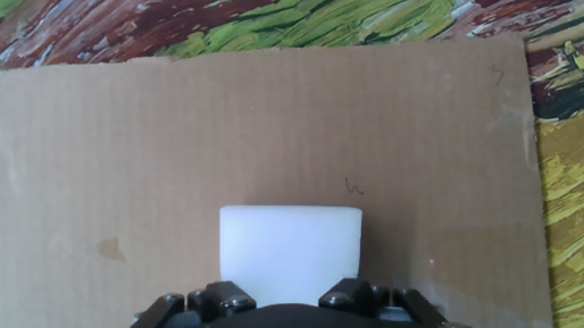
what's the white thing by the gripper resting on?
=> The white object is resting on a sheet of brown cardboard.
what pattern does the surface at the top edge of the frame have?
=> multicolored brushstroke-like streaks
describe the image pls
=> A black gripper is at a smooth white block-like object on brown cardboard, with a multicolored streaky surface showing around the edges.
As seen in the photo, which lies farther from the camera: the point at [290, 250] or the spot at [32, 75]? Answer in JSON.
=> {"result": "spot at [32, 75]"}
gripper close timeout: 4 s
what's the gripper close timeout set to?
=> 4 s
